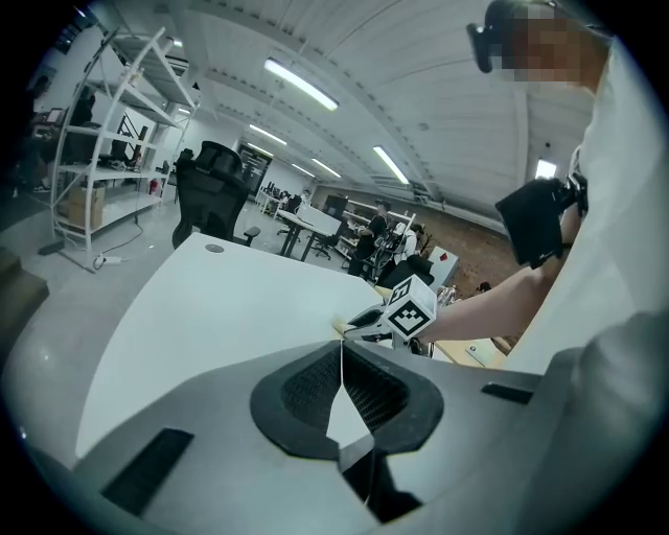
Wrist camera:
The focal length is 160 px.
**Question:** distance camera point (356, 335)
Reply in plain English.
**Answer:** The distance between the lens and point (356, 335) is 31.3cm.

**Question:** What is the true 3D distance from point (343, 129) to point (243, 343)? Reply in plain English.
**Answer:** The actual distance between point (343, 129) and point (243, 343) is close to 403.6cm.

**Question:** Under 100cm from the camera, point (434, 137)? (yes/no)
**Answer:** No

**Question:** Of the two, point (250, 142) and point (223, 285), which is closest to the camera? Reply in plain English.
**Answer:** Of point (250, 142) and point (223, 285), the one in front from the camera's view is point (223, 285).

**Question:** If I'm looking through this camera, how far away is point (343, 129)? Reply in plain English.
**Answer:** The camera's distance to point (343, 129) comes out to 281.6cm.

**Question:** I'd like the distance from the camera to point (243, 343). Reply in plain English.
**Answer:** Relative to the camera, point (243, 343) sits at a depth of 21.1cm.

